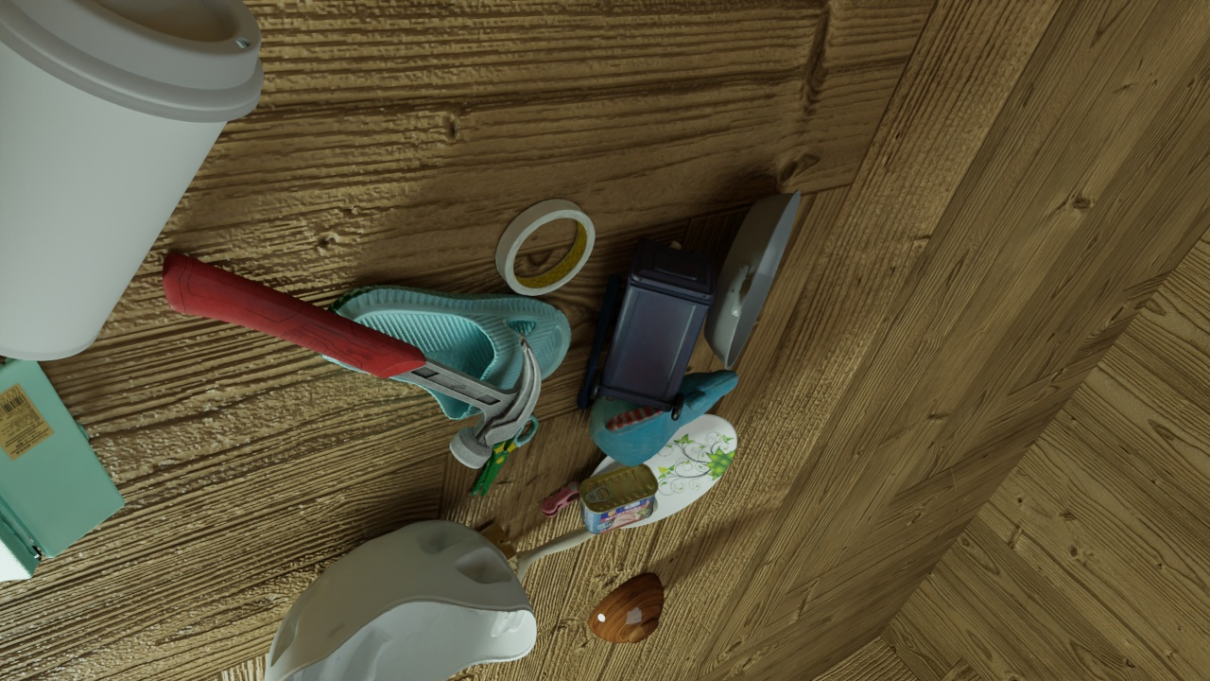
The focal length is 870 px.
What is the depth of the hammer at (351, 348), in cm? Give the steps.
Edge pixels: (175, 252), (518, 436)
Real size parallel to the image plane ~ 30.3 cm
Apparent size = sqrt((518 - 175)**2 + (436 - 252)**2) = 389 px
Depth = focal length * real size / apparent size = 870 * 30.3 / 389 = 67.8 cm
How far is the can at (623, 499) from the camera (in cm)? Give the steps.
Edge pixels: (581, 509), (658, 484)
Real size parallel to the image plane ~ 10.3 cm
Apparent size = sqrt((658 - 581)**2 + (509 - 484)**2) = 81 px
Depth = focal length * real size / apparent size = 870 * 10.3 / 81 = 110.6 cm
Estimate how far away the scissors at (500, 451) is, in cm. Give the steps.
Edge pixels: (534, 417), (470, 493)
Real size parallel to the image plane ~ 11.2 cm
Apparent size = sqrt((534 - 470)**2 + (493 - 417)**2) = 99 px
Depth = focal length * real size / apparent size = 870 * 11.2 / 99 = 98.4 cm
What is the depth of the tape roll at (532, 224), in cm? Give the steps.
Edge pixels: (497, 246), (593, 246)
Real size parallel to the image plane ~ 8.7 cm
Apparent size = 593 - 497 = 96 px
Depth = focal length * real size / apparent size = 870 * 8.7 / 96 = 78.8 cm
